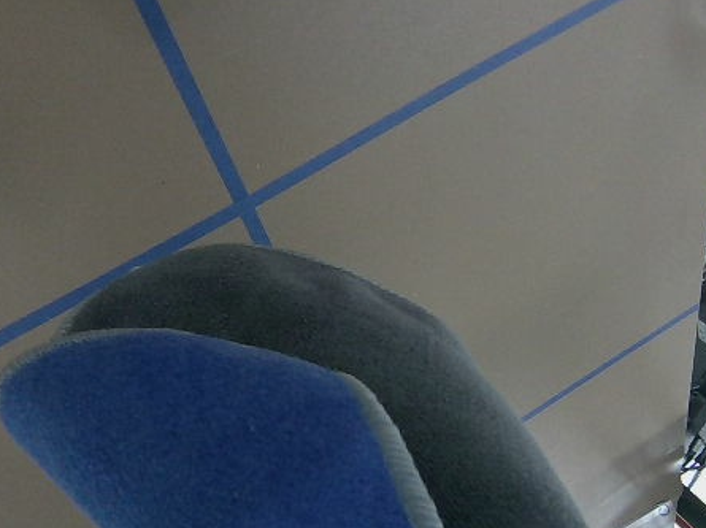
**Question:** From where this photo was taken, how far away is point (446, 219) in centimetres?
**Answer:** 53.5 centimetres

**Question:** what depth is point (378, 200) at
In centimetres, please.
**Answer:** 49.5 centimetres

**Question:** Does the camera see point (267, 224) from a shorter distance than point (146, 56)? Answer yes or no.
**Answer:** no

